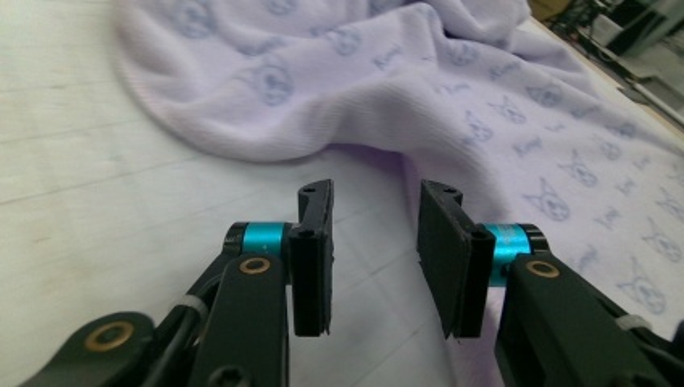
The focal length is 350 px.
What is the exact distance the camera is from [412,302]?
0.128 meters

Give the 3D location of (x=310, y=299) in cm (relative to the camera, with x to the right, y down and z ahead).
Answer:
(-0.7, 2.3, 7.5)

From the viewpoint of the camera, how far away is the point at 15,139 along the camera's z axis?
0.113 m

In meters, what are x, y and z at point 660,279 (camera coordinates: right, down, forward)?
(0.173, 0.047, 0.189)

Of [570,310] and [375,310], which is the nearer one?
[570,310]

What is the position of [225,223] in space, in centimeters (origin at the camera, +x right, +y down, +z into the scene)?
(-4.0, 1.0, 12.1)

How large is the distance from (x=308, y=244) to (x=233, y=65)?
0.429ft

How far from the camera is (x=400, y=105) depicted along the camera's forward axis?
0.449ft

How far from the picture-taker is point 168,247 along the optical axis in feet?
0.357

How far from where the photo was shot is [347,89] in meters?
0.149

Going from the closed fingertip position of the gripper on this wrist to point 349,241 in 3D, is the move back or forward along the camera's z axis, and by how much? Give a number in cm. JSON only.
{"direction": "forward", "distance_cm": 2.1}

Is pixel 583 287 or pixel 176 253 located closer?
pixel 583 287

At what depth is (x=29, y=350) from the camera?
0.083 m

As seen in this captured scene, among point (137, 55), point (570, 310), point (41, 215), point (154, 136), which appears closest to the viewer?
point (570, 310)

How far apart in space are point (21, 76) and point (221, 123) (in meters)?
0.071

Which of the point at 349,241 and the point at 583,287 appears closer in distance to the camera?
the point at 583,287

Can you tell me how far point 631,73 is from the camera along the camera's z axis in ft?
8.614

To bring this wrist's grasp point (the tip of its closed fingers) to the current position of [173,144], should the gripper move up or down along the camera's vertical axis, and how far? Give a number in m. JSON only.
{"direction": "up", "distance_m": 0.026}

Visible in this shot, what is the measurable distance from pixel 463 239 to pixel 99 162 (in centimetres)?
11.8

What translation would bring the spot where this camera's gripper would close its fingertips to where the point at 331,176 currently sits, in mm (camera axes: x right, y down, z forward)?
(-14, -15, 38)

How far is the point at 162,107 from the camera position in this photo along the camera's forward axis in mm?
141

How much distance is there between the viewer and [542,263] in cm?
7.1

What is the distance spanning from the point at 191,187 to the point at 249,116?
43 mm

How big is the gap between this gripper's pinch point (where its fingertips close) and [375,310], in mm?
34

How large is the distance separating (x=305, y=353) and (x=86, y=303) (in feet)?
0.201

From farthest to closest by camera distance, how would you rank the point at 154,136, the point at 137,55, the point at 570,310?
the point at 137,55 > the point at 154,136 > the point at 570,310
